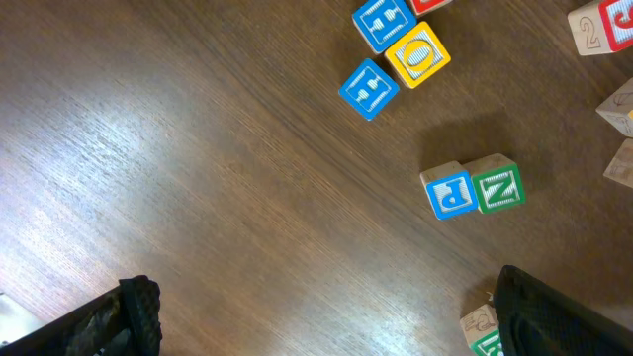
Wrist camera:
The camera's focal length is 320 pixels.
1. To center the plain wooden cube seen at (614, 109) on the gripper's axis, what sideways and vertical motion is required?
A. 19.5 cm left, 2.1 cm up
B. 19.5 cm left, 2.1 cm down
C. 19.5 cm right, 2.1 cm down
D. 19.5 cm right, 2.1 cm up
D.
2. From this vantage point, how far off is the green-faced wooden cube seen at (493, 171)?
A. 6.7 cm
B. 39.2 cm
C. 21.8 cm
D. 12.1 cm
C.
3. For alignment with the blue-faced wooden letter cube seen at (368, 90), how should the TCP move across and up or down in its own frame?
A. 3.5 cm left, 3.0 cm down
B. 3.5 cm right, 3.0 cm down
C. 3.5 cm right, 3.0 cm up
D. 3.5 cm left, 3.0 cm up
C.
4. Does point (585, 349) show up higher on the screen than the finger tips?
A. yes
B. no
B.
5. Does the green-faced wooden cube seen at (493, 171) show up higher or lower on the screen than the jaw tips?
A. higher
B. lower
A.
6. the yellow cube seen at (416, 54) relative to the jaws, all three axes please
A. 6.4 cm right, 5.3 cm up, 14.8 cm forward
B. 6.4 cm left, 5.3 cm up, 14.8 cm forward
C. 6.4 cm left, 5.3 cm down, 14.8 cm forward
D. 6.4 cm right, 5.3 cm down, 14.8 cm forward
A.
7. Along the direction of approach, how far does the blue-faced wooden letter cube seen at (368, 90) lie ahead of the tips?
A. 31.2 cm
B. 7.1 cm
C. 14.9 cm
C.
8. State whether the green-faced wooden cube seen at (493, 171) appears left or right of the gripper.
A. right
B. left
A.
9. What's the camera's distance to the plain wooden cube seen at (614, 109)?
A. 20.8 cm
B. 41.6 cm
A.
